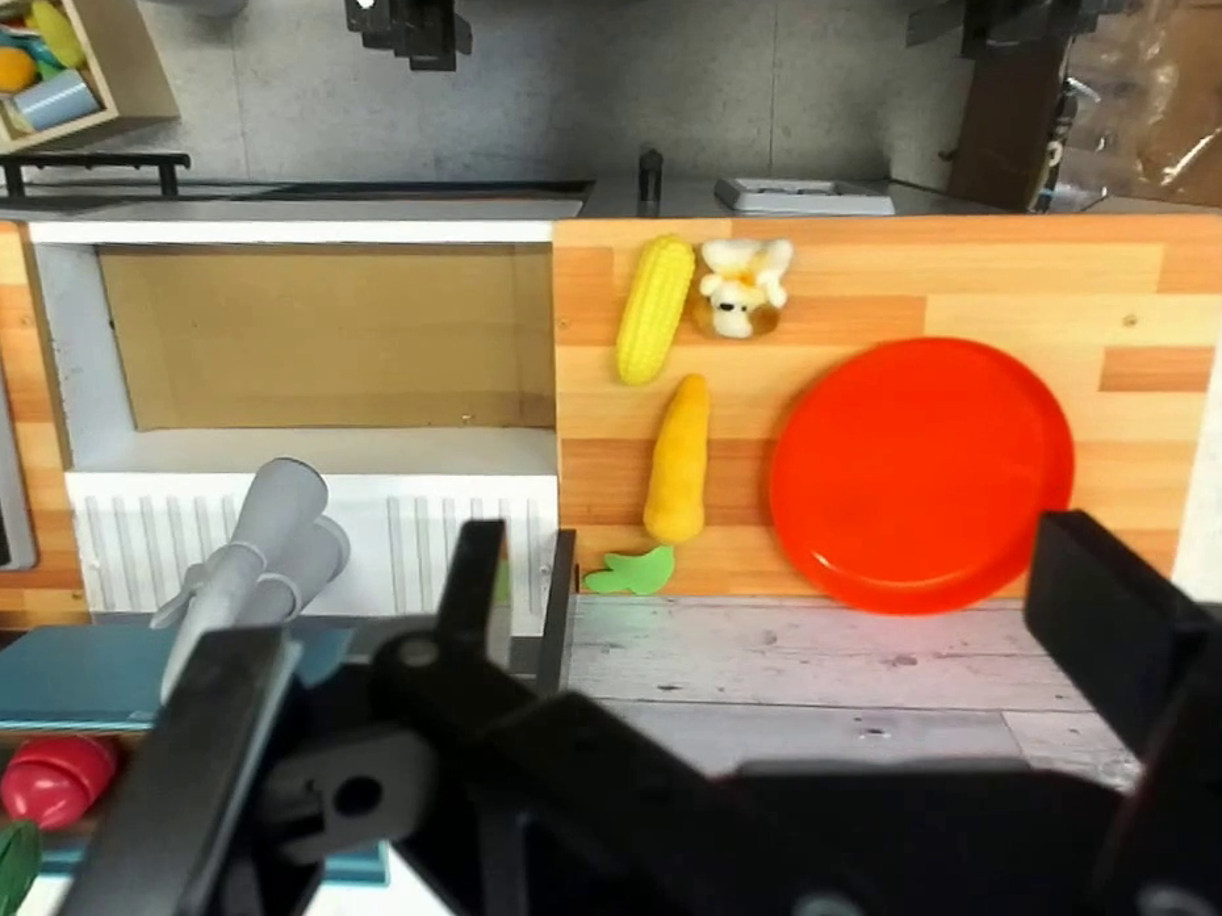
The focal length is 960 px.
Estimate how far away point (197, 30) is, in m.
1.122
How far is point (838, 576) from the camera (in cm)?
62.6
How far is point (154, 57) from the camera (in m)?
1.135
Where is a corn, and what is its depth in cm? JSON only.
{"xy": [657, 310], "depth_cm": 54.2}
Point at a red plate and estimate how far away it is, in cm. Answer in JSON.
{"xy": [924, 477], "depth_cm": 60.8}
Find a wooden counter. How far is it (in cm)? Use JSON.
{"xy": [1135, 287], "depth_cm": 56.9}
